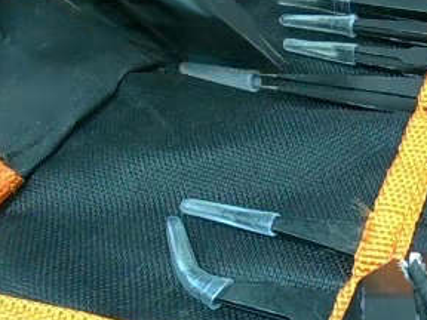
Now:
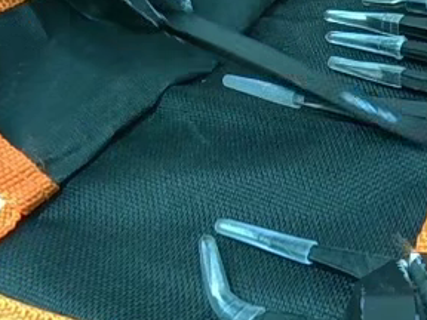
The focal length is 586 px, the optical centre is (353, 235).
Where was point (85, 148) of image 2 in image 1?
[47, 141]
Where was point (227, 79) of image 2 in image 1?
[184, 66]
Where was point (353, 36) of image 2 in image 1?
[306, 17]
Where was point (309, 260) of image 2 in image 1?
[272, 231]
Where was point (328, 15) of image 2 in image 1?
out of view
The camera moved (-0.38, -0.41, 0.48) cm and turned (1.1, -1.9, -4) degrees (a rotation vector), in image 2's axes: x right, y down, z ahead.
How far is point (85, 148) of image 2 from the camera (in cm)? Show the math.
In image 1: (47, 141)
Lens distortion: small
With the camera's turn undone = (47, 141) rotated by (-1.1, 1.9, 4) degrees = (79, 134)
Parallax in y = 134 - 148 = -14 px
Pixels from centre = 134 - 235 = -101 px
Depth = (focal length · move down - pixels from centre · move ahead) / parallax = (586 · (-0.41) - (-101) · 0.48) / (-14) = (-240.26 - (-48.48)) / (-14) = -191.78 / (-14) = 13.7 cm
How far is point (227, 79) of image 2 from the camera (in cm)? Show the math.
In image 1: (184, 66)
Lens distortion: small
With the camera's turn undone = (184, 66) rotated by (-1.1, 1.9, 4) degrees = (217, 69)
Parallax in x = 217 - 227 = -10 px
Pixels from centre = 217 - 353 = -136 px
Depth = (focal length · move right - pixels from centre · move ahead) / parallax = (586 · (-0.38) - (-136) · 0.48) / (-10) = (-222.68 - (-65.28)) / (-10) = -157.4 / (-10) = 15.7 cm
